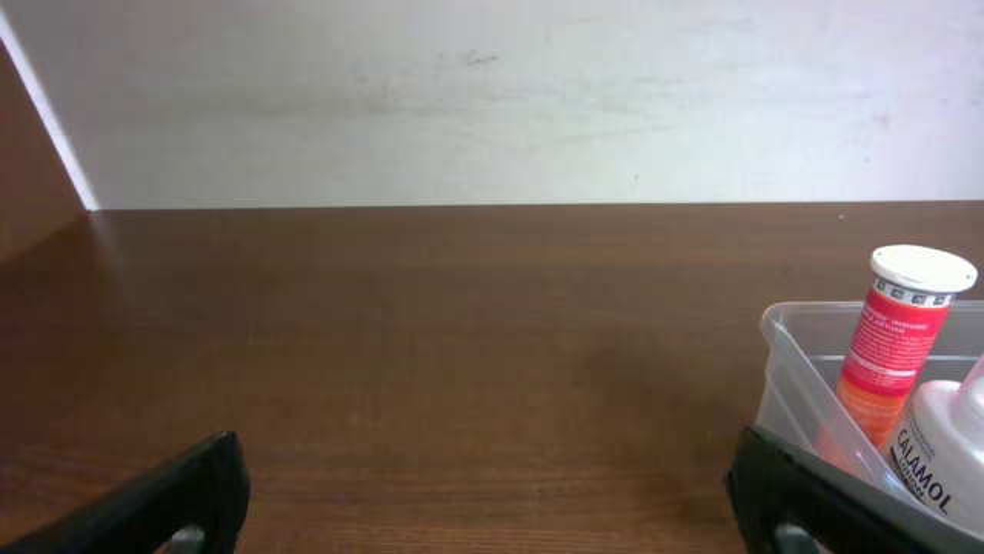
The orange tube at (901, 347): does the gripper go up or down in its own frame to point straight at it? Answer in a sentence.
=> In the gripper's frame, pointing straight at the orange tube at (901, 347) requires the gripper to move down.
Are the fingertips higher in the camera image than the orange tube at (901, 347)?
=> No.
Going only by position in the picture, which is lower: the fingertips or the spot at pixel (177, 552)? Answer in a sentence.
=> In the picture, the spot at pixel (177, 552) appears lower than the fingertips.
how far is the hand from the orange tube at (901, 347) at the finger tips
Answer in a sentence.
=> The orange tube at (901, 347) lies roughly 217 mm from the fingertips.
